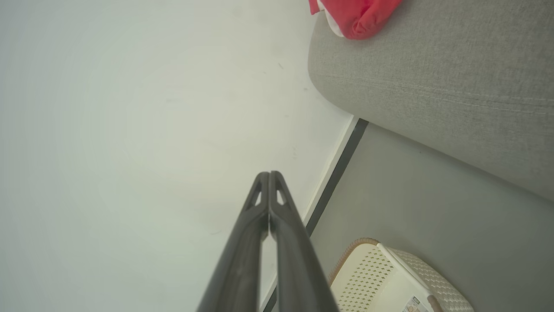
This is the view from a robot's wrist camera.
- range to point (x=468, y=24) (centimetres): 14.1
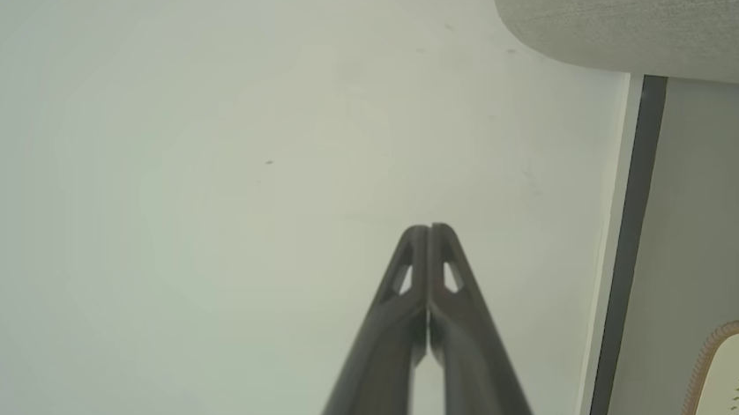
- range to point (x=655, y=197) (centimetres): 57.2
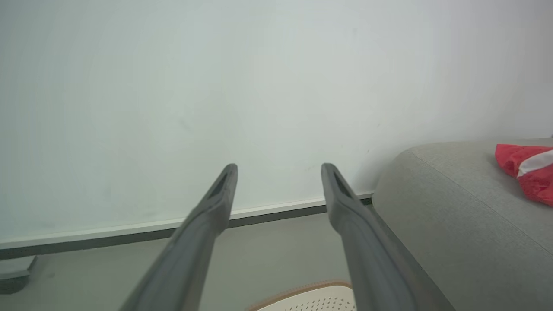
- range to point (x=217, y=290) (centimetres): 50.8
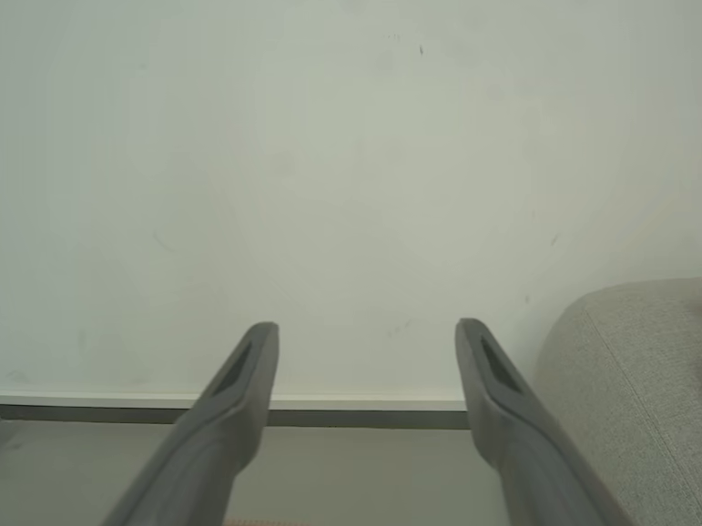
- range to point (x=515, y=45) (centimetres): 51.6
